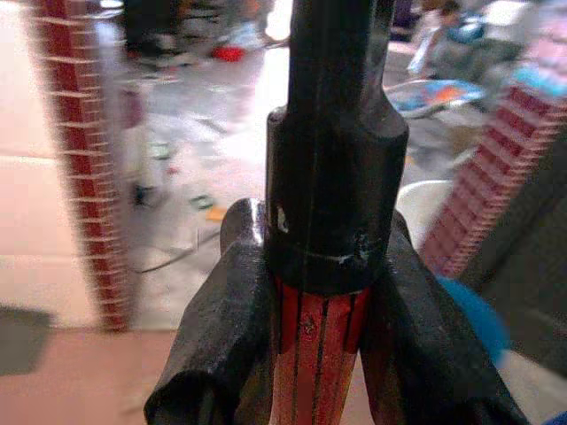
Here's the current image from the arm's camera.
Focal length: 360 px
the point at (x=232, y=233) observed depth (m) ... 0.076
more remote of the point at (x=58, y=78) and the point at (x=351, y=282) ... point at (x=58, y=78)
the point at (x=490, y=137) camera range (m) ... 0.993
